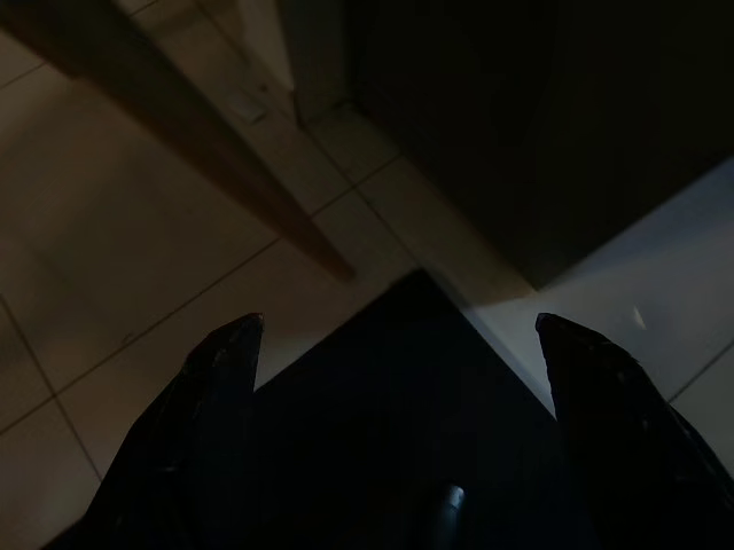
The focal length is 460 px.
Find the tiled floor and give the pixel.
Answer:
(138,262)

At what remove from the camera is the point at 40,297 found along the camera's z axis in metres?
0.76

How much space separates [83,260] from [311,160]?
0.43 metres

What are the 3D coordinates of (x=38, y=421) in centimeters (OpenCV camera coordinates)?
(-48.9, 21.5, 67.4)

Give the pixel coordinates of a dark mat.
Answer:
[391,434]

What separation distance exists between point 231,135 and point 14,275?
65.7cm

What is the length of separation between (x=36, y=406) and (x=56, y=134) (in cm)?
48.6

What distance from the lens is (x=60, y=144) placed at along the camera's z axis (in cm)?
82.9

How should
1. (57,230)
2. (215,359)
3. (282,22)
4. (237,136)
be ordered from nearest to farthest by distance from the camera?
(215,359), (237,136), (282,22), (57,230)

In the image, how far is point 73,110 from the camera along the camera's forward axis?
0.84 metres

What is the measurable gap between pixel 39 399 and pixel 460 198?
28.63 inches

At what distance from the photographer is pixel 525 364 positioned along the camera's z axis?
2.267 ft

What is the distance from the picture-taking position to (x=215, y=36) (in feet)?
2.95

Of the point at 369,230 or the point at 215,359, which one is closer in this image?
the point at 215,359

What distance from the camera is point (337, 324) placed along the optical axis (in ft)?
2.35

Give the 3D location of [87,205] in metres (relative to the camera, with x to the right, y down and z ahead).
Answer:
(-0.496, -0.125, 0.805)

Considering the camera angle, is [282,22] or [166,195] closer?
[282,22]

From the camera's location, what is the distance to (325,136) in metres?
0.84

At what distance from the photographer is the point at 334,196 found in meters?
0.80

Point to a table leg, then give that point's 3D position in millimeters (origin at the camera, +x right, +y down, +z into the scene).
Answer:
(196,149), at (-125, -93, 334)
